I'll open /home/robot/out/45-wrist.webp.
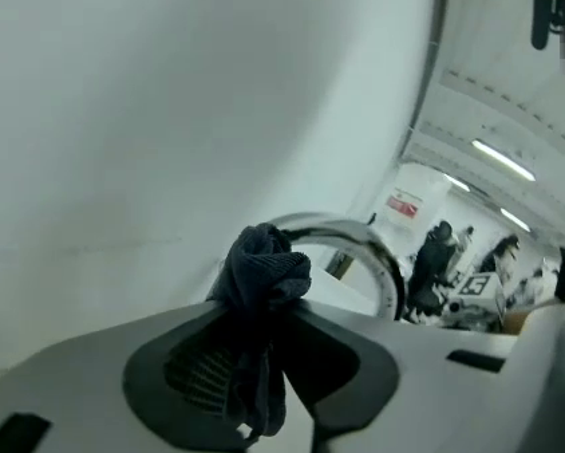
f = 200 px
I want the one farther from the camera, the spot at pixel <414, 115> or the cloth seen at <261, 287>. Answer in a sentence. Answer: Between the cloth seen at <261, 287> and the spot at pixel <414, 115>, the one that lies farther from the camera is the spot at pixel <414, 115>.
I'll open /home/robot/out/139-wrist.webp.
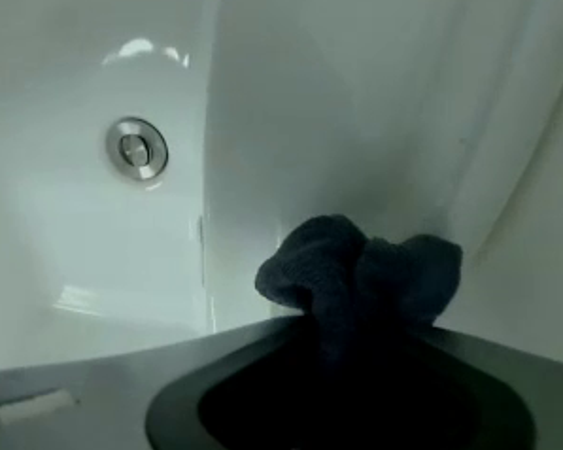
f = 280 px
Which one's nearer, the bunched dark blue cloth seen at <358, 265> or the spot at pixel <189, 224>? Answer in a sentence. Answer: Looking at the bunched dark blue cloth seen at <358, 265> and the spot at pixel <189, 224>, what sits nearer the lens is the bunched dark blue cloth seen at <358, 265>.
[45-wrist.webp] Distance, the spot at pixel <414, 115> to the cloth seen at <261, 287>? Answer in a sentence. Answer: The straight-line distance between the spot at pixel <414, 115> and the cloth seen at <261, 287> is 4315mm.
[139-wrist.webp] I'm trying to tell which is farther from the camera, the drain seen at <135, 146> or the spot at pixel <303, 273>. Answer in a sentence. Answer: Between the drain seen at <135, 146> and the spot at pixel <303, 273>, the one lying at greater depth is the drain seen at <135, 146>.
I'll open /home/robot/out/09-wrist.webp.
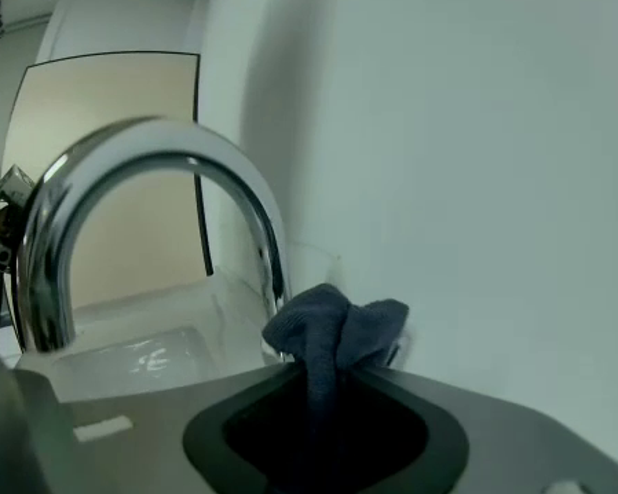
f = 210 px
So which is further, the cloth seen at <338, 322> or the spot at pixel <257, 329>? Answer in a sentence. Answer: Seen from the camera, of the cloth seen at <338, 322> and the spot at pixel <257, 329> the further one is the spot at pixel <257, 329>.
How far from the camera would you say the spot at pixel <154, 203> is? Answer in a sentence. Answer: The spot at pixel <154, 203> has a depth from the camera of 761mm.
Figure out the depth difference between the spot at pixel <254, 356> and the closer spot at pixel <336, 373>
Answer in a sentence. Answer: Measured from the camera, the spot at pixel <254, 356> sits behind the spot at pixel <336, 373> by 193mm.
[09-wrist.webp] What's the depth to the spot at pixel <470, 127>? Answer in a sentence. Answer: From where the picture was taken, the spot at pixel <470, 127> is about 88mm away.
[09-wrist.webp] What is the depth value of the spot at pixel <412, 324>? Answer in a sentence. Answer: The camera sees the spot at pixel <412, 324> at a depth of 133mm.
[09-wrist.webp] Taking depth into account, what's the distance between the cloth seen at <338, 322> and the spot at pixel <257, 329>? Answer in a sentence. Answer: The 3D distance between the cloth seen at <338, 322> and the spot at pixel <257, 329> comes to 283mm.
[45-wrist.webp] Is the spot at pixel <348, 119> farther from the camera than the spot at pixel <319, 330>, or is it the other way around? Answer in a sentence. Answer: As for the spot at pixel <348, 119> and the spot at pixel <319, 330>, the farther away is the spot at pixel <348, 119>.
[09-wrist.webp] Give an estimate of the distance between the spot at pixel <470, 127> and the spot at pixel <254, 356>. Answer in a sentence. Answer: As the crow flies, the spot at pixel <470, 127> to the spot at pixel <254, 356> is 344mm.
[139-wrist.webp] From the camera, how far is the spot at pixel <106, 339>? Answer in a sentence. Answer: The camera is separated from the spot at pixel <106, 339> by 422mm.
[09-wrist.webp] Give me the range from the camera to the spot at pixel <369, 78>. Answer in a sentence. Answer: The distance between the lens and the spot at pixel <369, 78> is 138mm.
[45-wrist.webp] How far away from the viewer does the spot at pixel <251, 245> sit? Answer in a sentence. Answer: From the lens, the spot at pixel <251, 245> is about 102mm away.
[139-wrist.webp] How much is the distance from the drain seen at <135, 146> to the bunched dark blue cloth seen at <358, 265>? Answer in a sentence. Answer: The real-world distance between the drain seen at <135, 146> and the bunched dark blue cloth seen at <358, 265> is approximately 238mm.
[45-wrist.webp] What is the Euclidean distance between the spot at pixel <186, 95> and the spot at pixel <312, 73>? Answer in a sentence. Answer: The estimated distance from the spot at pixel <312, 73> to the spot at pixel <186, 95> is 185mm.
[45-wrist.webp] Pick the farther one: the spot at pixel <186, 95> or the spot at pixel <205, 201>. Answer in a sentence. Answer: Of the spot at pixel <186, 95> and the spot at pixel <205, 201>, the one farther from the camera is the spot at pixel <205, 201>.
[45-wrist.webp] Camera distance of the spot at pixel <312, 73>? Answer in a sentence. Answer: The depth of the spot at pixel <312, 73> is 223mm.
